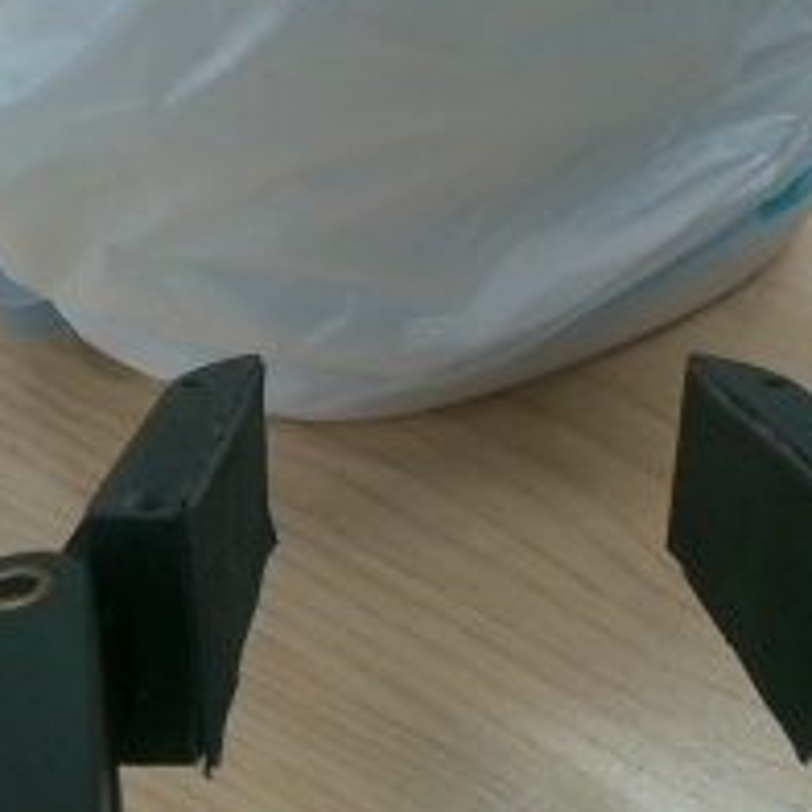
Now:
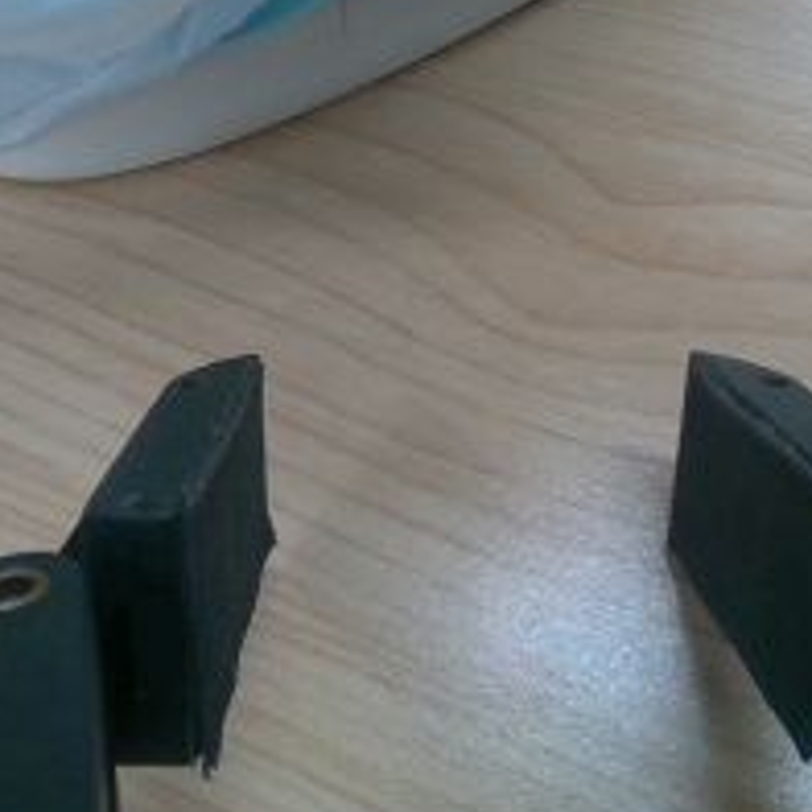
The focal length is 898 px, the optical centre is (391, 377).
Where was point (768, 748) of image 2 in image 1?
out of view
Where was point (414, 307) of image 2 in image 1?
[594, 564]
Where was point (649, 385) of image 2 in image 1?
hidden
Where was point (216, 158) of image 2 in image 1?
[430, 417]
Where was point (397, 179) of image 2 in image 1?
[578, 454]
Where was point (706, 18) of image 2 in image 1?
out of view
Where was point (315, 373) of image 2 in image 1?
[517, 610]
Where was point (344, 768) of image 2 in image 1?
out of view
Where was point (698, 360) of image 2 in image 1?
on the gripper
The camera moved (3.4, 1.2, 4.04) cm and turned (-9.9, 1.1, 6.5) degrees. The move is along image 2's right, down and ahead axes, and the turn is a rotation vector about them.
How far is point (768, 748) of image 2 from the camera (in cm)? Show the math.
In image 1: out of view, so can't triangulate
Estimated depth ~ 9.7 cm
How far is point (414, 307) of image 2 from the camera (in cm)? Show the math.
In image 1: (594, 564)
Lens distortion: small
With the camera's turn undone = (594, 564) rotated by (9.9, -1.1, -6.5) degrees = (583, 384)
Disparity in x = 583 - 414 = 169 px
Pixels from centre = 583 - 391 = 192 px
Depth = (focal length * move right - pixels from centre * move ahead) / disparity = (898 * 3.4 - 192 * 4.04) / 169 = (3053.2 - 775.68) / 169 = 2277.52 / 169 = 13.5 cm
